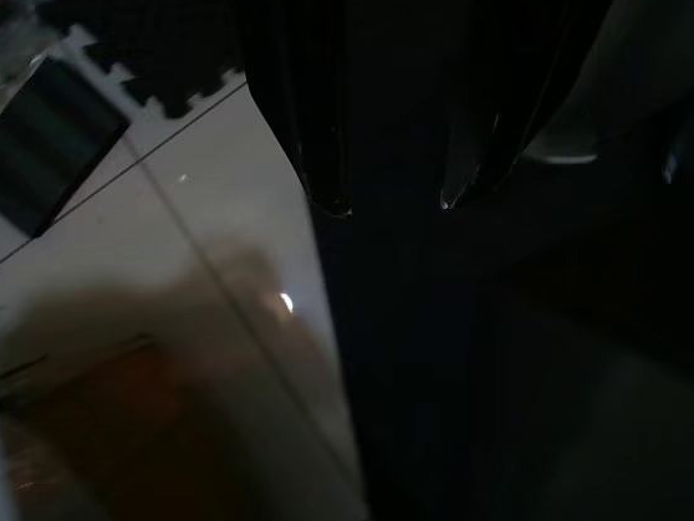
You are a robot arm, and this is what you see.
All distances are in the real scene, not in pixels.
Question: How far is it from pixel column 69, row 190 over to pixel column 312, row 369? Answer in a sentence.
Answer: The distance of pixel column 69, row 190 from pixel column 312, row 369 is about 0.381 meters.

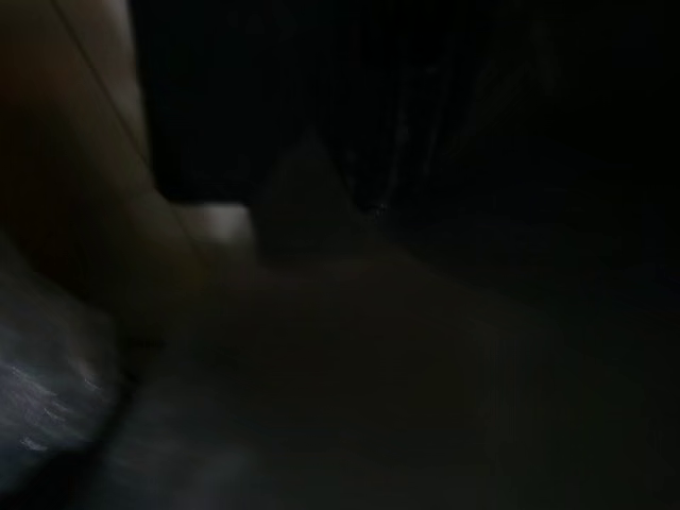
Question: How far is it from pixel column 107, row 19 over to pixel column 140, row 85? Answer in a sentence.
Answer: The distance of pixel column 107, row 19 from pixel column 140, row 85 is about 0.091 meters.

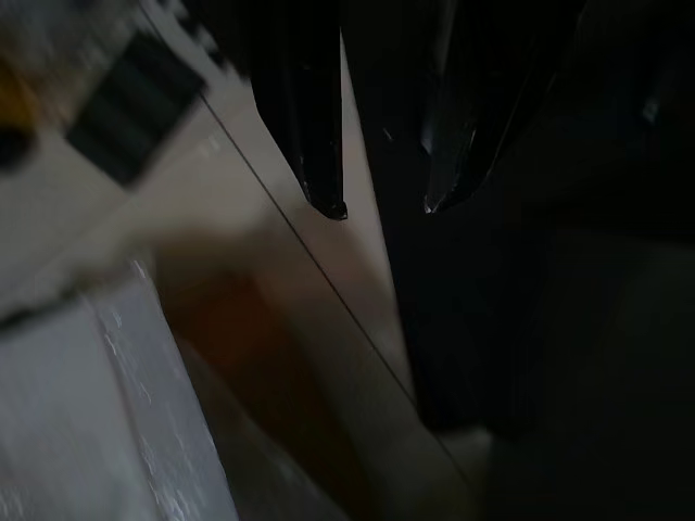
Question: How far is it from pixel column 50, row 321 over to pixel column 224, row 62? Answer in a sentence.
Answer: The distance of pixel column 50, row 321 from pixel column 224, row 62 is about 0.412 meters.

